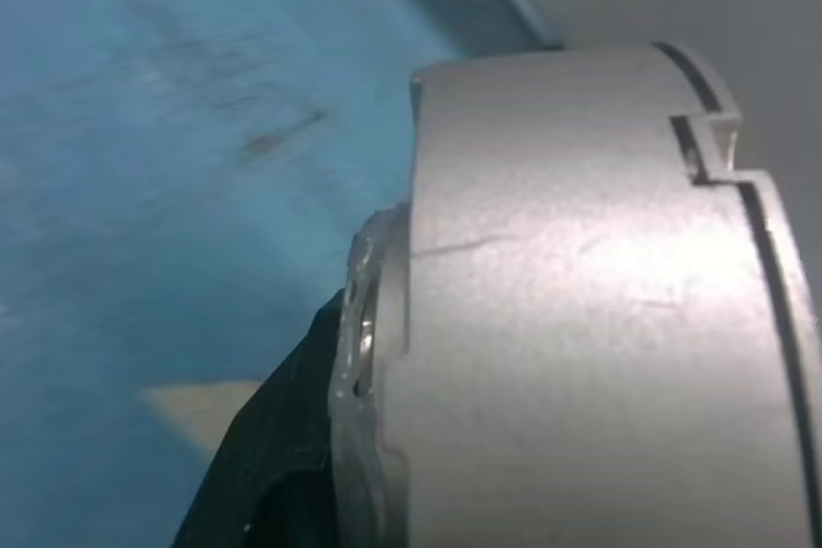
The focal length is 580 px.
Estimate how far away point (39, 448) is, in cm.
10.3
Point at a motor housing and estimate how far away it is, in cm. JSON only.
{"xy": [589, 355], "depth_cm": 5.6}
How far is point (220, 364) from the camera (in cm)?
13.9
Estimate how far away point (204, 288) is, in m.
0.149
